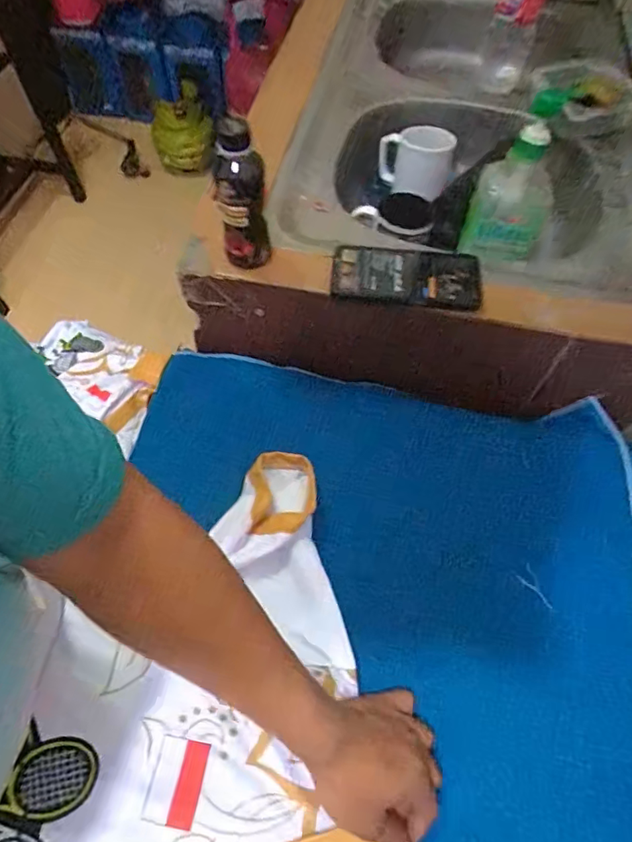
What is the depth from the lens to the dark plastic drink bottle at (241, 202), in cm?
50.8
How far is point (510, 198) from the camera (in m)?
0.596
